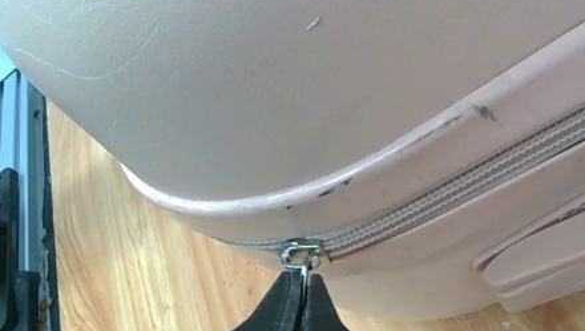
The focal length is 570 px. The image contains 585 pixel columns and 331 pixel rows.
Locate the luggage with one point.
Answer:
(326, 56)

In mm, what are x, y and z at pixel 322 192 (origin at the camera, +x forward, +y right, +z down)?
(129, 7, 6)

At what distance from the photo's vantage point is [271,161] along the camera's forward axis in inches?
5.06

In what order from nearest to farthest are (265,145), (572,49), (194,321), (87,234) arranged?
(572,49)
(265,145)
(194,321)
(87,234)

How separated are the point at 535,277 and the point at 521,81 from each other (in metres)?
0.082

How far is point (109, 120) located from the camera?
0.132 m

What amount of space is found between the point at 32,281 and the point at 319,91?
41.5cm

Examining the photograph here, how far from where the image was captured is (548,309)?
226 mm

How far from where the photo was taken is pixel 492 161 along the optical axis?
0.124 meters

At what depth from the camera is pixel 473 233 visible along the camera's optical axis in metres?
0.147

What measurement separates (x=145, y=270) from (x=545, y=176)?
307 mm

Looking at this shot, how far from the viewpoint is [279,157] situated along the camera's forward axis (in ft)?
0.418

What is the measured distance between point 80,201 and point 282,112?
403 millimetres

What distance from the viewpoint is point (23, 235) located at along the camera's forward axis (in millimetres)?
497

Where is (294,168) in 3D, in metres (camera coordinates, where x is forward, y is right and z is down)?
(0.129, 0.001, 0.001)

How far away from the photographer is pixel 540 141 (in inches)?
4.71

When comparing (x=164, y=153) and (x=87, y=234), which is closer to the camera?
(x=164, y=153)

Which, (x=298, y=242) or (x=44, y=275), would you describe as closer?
(x=298, y=242)
